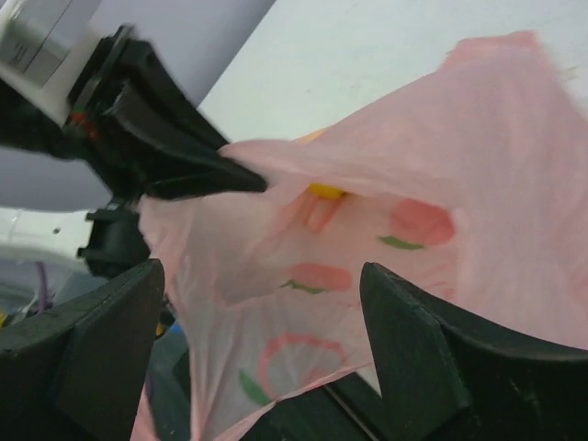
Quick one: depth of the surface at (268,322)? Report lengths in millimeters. 313
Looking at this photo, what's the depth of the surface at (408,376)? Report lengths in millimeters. 102
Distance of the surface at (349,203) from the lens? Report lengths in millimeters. 456
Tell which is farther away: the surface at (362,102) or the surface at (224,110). surface at (224,110)
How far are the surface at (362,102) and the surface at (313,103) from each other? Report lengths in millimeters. 77
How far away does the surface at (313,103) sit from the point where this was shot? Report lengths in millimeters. 556
